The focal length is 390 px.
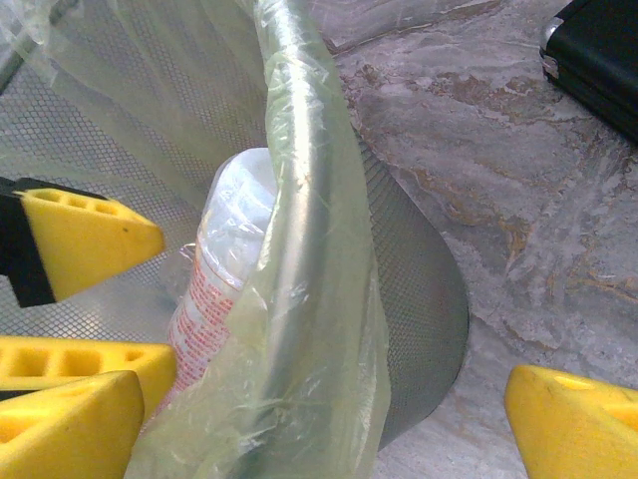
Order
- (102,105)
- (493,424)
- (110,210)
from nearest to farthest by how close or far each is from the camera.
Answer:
(110,210)
(102,105)
(493,424)

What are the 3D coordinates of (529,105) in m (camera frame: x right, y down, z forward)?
(0.182, -0.117, 0.335)

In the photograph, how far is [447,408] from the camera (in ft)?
1.019

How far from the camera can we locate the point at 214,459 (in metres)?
0.067

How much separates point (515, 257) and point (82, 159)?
0.324m

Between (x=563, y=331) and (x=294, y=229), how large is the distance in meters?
0.288

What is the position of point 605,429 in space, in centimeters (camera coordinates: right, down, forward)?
(4.7, 3.1, 6.3)

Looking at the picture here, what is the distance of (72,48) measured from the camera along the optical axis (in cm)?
19.4

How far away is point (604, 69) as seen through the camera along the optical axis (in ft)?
0.837

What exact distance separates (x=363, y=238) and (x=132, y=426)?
6.9 cm

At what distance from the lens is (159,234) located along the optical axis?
19.8cm

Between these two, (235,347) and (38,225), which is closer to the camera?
(235,347)

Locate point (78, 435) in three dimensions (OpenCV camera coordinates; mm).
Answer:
(-45, 36, 71)

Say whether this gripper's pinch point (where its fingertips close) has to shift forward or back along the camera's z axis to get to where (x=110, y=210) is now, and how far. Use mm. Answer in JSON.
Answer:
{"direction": "forward", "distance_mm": 103}

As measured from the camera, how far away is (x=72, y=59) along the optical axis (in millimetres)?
198

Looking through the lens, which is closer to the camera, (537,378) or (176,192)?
(537,378)

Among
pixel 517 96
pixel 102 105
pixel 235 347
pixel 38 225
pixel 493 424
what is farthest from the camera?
pixel 517 96

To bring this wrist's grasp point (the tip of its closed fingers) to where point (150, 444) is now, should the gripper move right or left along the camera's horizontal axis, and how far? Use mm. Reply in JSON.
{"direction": "left", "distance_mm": 38}

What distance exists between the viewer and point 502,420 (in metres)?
0.289

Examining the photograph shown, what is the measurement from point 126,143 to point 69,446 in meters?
0.222

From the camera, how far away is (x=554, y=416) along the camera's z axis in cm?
7.6

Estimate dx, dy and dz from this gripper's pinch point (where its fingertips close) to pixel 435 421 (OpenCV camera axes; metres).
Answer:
(0.091, 0.111, 0.218)

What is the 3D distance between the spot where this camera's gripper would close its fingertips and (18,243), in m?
0.165

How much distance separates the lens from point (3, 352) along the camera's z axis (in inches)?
4.00

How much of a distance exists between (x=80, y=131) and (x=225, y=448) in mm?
236

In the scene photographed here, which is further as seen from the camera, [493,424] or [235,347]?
[493,424]

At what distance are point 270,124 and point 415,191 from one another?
308mm
